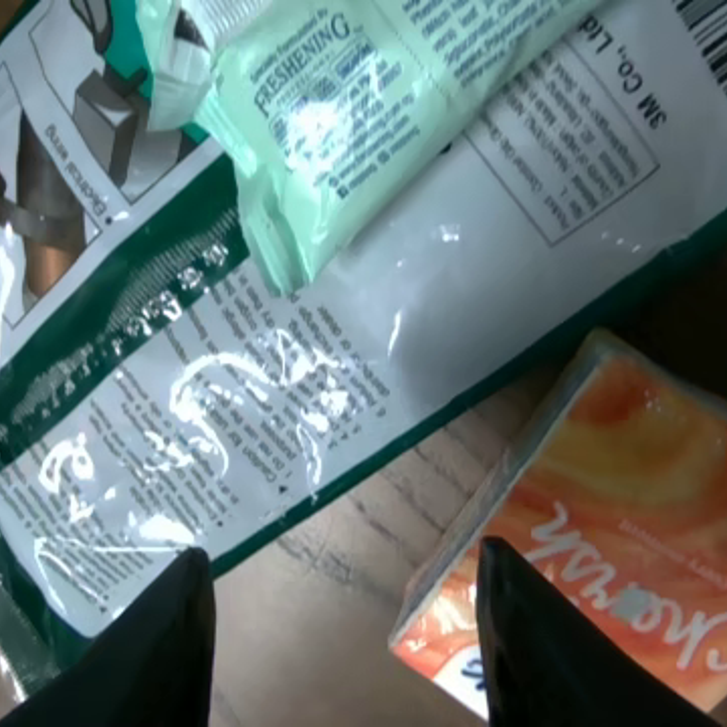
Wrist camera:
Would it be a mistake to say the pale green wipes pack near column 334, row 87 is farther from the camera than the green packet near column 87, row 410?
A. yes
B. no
A.
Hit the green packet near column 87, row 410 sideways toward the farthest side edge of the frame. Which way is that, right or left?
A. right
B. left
A.
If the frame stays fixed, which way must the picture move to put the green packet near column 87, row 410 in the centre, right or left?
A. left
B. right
B.
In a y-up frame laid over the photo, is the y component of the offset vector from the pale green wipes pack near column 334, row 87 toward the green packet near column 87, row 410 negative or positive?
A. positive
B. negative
B.
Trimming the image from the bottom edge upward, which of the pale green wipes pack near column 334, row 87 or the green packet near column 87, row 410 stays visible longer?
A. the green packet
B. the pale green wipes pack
B.
